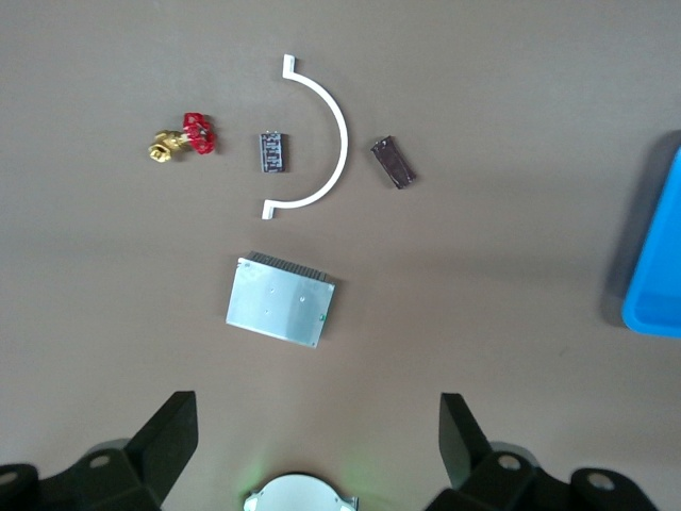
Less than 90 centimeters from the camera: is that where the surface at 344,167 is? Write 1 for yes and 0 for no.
1
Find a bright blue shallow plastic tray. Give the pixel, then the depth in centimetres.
653,265, 54.4 centimeters
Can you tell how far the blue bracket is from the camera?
not in the image
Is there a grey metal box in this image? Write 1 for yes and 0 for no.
1
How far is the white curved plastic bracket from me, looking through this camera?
approx. 49.6 centimeters
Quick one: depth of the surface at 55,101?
approx. 51.9 centimeters
